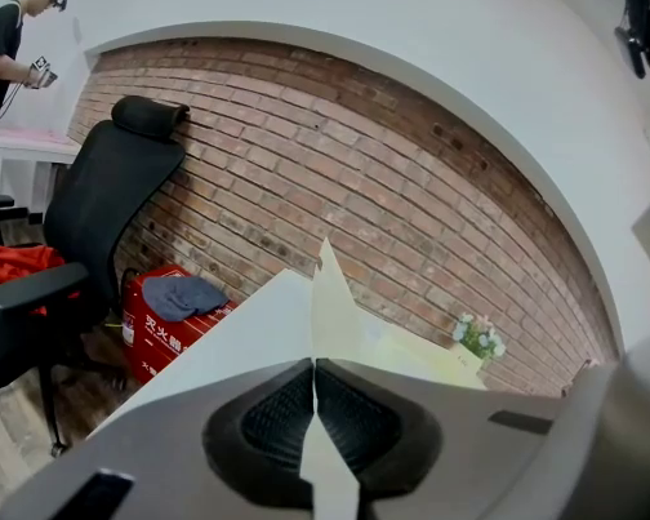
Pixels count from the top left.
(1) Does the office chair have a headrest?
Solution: Yes, it does.
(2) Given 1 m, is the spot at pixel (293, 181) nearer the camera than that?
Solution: yep
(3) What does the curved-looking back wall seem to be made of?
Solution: It seems to be made of brick.
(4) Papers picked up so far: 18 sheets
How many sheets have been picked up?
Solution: 18 sheets
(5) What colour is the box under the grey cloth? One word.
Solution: Red
